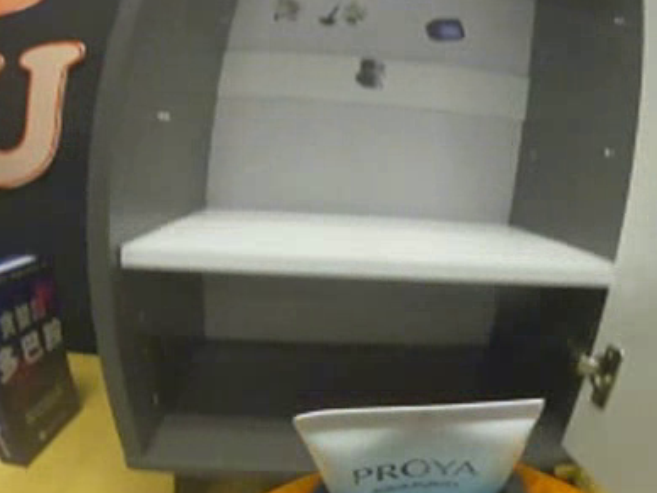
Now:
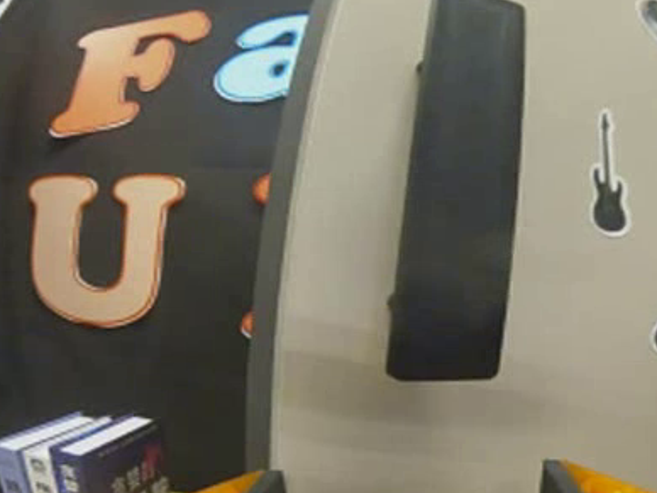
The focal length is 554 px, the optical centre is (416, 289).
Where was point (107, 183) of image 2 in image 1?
[14, 56]
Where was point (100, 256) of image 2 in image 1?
[5, 121]
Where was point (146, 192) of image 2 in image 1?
[49, 58]
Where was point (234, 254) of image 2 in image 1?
hidden
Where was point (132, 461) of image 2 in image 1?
[21, 297]
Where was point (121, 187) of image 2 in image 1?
[26, 57]
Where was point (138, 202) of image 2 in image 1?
[41, 68]
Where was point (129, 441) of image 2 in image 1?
[16, 275]
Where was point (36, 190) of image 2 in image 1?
out of view
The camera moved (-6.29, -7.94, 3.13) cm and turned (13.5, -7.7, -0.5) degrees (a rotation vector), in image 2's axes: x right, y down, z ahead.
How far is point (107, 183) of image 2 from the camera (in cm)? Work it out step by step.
Match in image 1: (14, 56)
Lens distortion: too large to triangulate
Estimated depth ≈ 86.5 cm
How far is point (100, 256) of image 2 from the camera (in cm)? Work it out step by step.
Match in image 1: (5, 121)
Lens distortion: too large to triangulate
Estimated depth ≈ 85.4 cm
